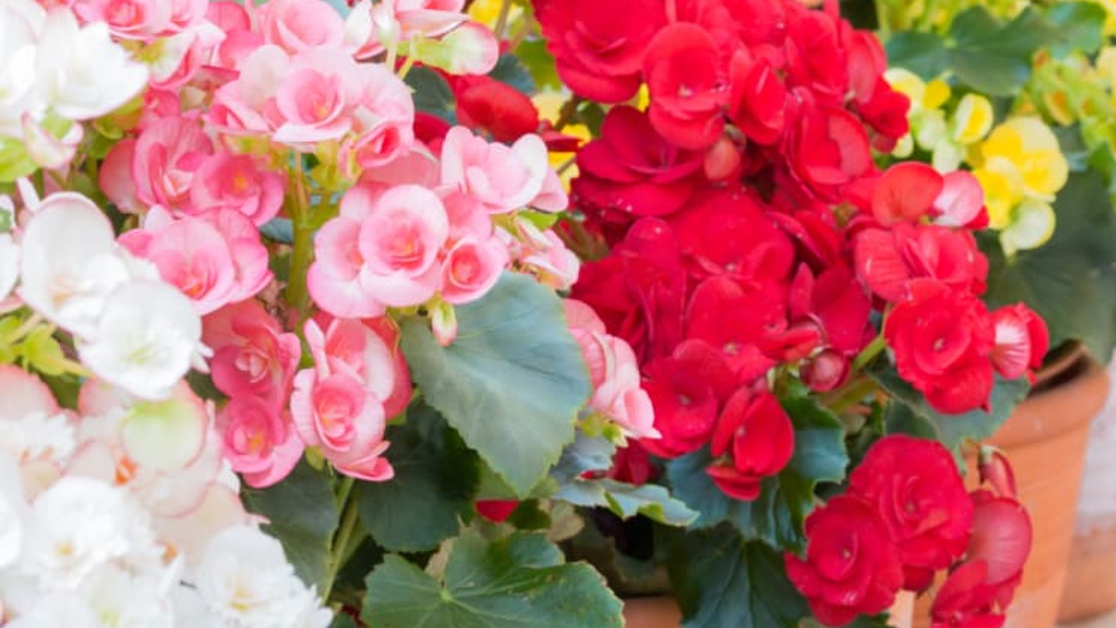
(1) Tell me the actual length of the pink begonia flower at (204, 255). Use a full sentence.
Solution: The object referred to as the pink begonia flower at (204, 255) is roughly 3.9cm long.
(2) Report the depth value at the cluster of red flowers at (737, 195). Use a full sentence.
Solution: The range from the camera to the cluster of red flowers at (737, 195) is 102.8cm.
